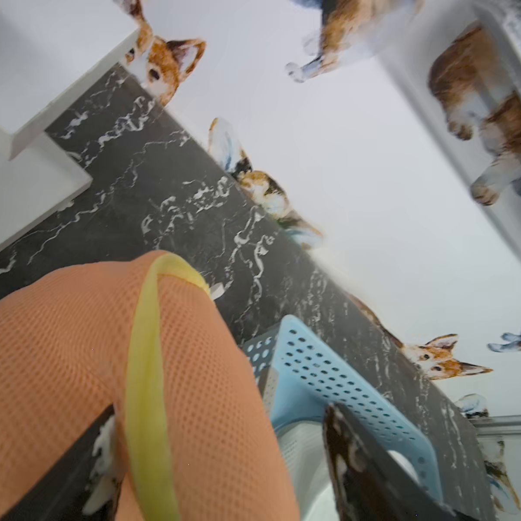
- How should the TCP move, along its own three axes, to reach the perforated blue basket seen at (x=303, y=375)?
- The gripper should go 3.5 in to the right, 7.6 in down and 7.5 in forward.
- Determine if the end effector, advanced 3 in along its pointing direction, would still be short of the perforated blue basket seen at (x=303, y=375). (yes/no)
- yes
